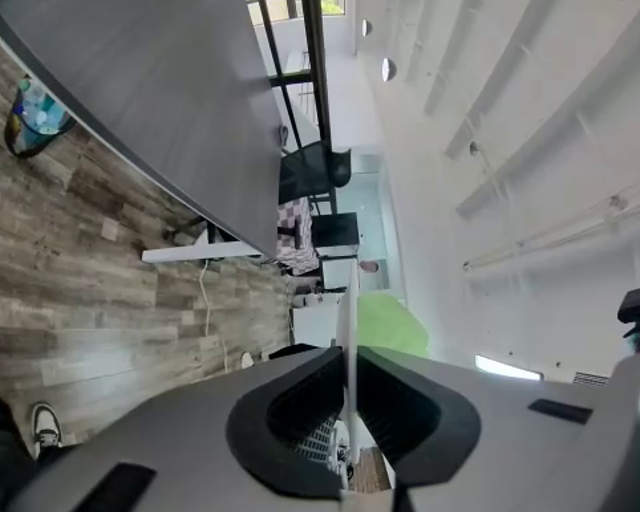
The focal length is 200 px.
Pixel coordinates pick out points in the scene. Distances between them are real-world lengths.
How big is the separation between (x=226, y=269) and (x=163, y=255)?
915 millimetres

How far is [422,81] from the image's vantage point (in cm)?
340.4

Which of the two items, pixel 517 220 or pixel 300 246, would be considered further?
pixel 517 220

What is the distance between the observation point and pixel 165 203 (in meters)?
1.058

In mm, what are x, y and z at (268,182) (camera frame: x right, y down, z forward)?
(-229, -321, 850)

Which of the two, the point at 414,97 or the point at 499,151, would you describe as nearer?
the point at 499,151

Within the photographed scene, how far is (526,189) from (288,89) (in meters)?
3.042

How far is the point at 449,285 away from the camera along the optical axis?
12.105ft

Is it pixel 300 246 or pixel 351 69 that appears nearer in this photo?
pixel 300 246

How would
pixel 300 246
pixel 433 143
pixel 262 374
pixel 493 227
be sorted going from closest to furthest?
1. pixel 262 374
2. pixel 300 246
3. pixel 493 227
4. pixel 433 143

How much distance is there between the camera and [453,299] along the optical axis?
11.850 ft

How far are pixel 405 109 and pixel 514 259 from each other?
13.495ft

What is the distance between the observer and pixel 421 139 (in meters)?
3.768

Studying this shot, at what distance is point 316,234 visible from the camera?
6.447 feet

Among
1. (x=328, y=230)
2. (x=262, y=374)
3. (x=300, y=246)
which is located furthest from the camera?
(x=328, y=230)

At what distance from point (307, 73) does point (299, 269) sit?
7.121 ft

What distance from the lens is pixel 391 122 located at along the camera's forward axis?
405.4 centimetres

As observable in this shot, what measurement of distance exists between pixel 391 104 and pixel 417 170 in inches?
76.31

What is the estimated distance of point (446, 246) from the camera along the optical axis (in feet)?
12.146

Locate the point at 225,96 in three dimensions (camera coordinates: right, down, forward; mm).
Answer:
(-275, -433, 447)

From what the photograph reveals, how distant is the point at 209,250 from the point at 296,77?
962 millimetres

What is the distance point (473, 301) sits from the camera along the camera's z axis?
3112 mm

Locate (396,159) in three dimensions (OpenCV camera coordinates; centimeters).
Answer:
(169.1, -220.6, 405.4)
